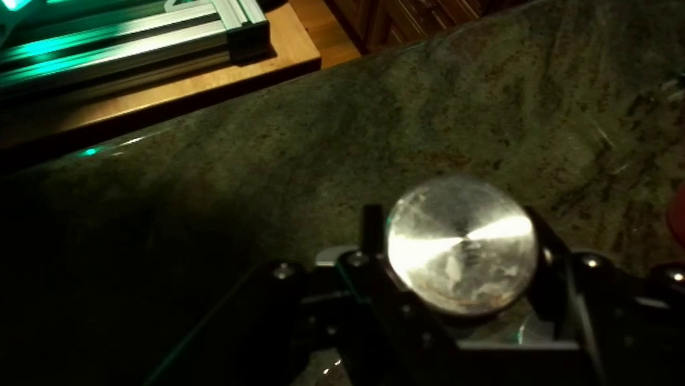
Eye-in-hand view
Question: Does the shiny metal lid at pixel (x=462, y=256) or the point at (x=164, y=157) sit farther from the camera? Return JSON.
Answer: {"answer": "point at (x=164, y=157)"}

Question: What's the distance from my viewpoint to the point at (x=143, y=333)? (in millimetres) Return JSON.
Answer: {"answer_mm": 283}

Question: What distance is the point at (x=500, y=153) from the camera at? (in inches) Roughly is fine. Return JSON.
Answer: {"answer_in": 15}

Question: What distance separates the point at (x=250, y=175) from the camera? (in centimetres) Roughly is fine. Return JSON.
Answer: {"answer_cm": 34}

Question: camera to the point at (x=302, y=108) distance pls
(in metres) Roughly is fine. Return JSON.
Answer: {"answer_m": 0.37}

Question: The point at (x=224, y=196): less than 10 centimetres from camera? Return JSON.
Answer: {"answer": false}

